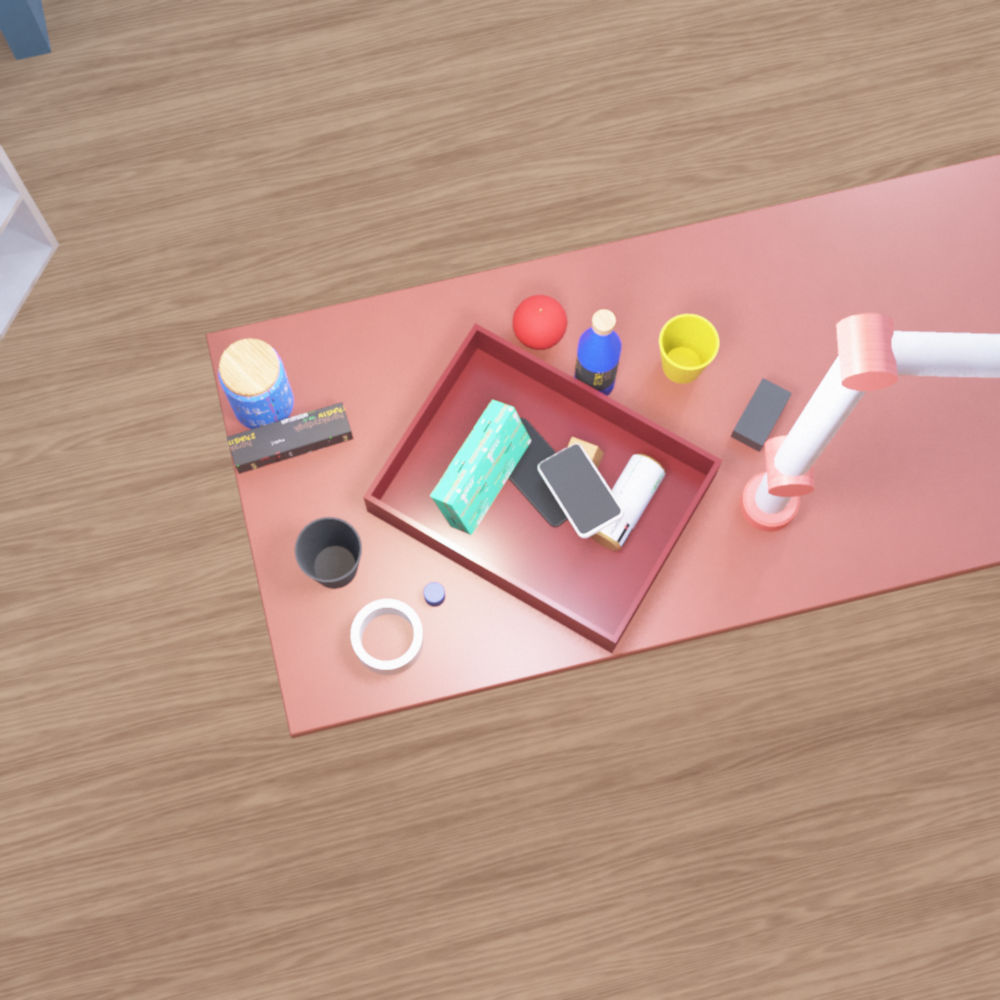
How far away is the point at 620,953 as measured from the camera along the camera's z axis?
3.09 meters

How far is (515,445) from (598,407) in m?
0.14

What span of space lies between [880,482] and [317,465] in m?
0.81

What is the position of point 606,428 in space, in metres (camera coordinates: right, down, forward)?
(0.153, -0.103, 2.409)

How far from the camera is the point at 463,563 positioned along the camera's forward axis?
232.9 centimetres

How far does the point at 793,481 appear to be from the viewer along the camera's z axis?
2.17 m

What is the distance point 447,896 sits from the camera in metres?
3.12

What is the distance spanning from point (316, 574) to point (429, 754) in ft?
3.06

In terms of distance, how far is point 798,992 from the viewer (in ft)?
10.07

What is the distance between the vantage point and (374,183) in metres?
3.53

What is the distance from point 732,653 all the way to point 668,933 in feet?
1.79

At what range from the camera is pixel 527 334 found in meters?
2.39

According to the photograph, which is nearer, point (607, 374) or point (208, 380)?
point (607, 374)

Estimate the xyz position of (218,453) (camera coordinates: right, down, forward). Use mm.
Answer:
(-565, -93, 3359)

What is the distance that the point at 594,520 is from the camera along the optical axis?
7.426ft

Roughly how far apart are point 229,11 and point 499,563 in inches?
71.95

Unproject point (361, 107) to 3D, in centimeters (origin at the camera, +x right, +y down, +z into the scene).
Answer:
(-29.6, -83.9, 357.8)

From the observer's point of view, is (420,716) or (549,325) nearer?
(549,325)

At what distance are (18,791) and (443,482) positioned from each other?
134.9 cm

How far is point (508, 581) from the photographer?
2.27 m
